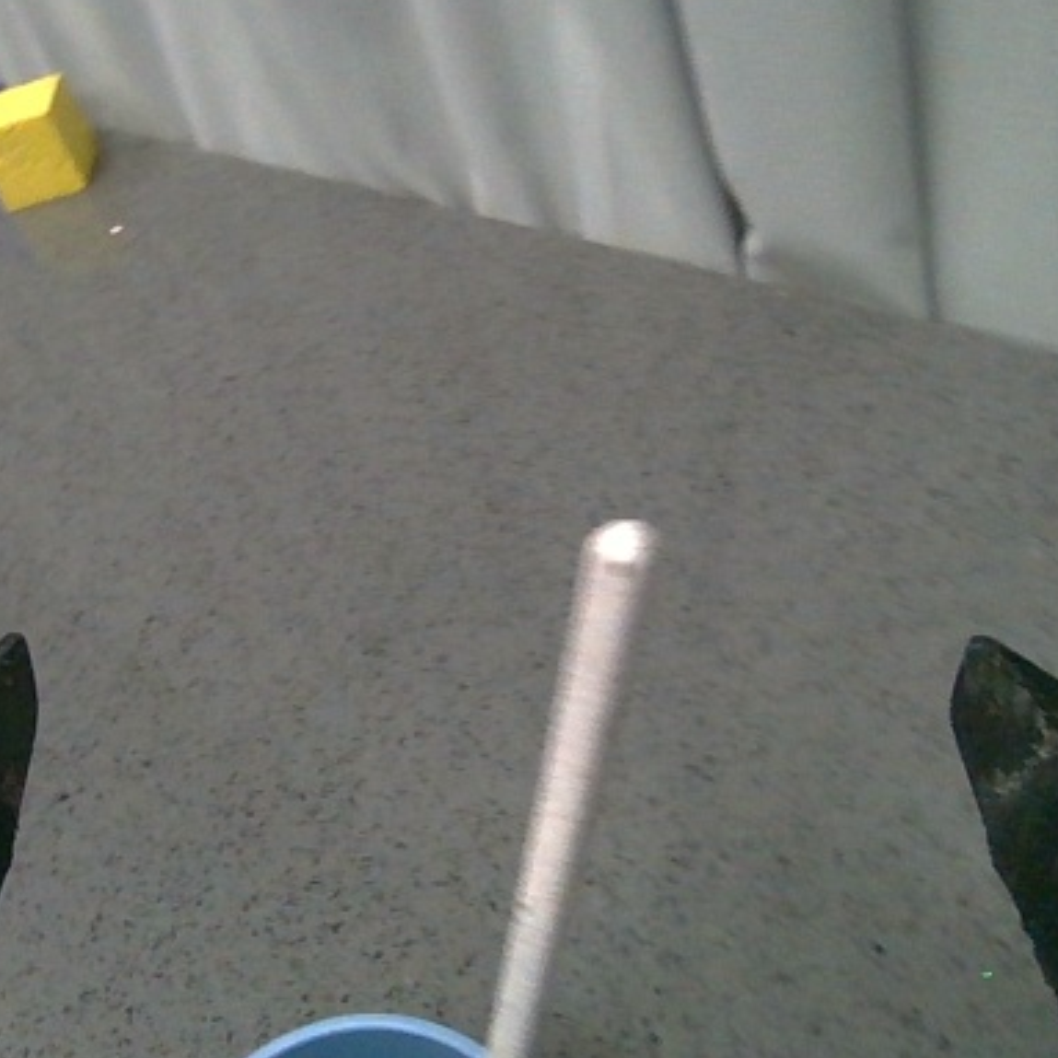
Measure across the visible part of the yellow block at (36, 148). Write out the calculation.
Actual size ≈ 7.8 cm
Opposite edges: (15, 86), (52, 196)
Size in pixels = √((52 - 15)² + (196 - 86)²) = 116 px
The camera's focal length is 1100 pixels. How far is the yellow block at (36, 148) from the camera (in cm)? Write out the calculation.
Depth = focal length × actual size / size in pixels = 1100 × 7.8 / 116 = 74.0 cm
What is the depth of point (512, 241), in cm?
56.8
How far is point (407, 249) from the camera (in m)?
0.589
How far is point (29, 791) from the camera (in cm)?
39.3
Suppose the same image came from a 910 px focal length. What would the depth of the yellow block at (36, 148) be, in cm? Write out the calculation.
Depth = focal length × actual size / size in pixels = 910 × 7.8 / 116 = 61.2 cm
